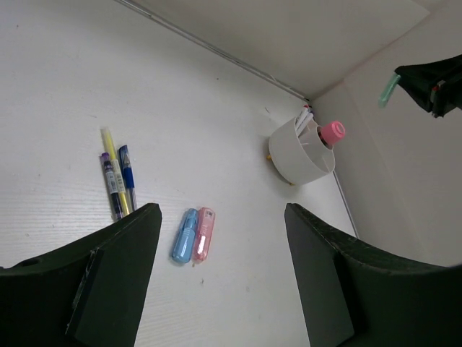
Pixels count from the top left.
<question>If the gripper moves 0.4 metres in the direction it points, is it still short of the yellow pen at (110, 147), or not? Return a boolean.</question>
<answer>false</answer>
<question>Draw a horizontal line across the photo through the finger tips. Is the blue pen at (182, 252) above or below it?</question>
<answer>below</answer>
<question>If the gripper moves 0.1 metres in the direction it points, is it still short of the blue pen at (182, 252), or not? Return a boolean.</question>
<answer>false</answer>
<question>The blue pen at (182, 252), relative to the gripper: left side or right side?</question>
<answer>left</answer>
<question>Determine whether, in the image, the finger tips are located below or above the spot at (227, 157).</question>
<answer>below</answer>
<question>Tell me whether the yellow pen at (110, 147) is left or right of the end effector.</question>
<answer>left</answer>
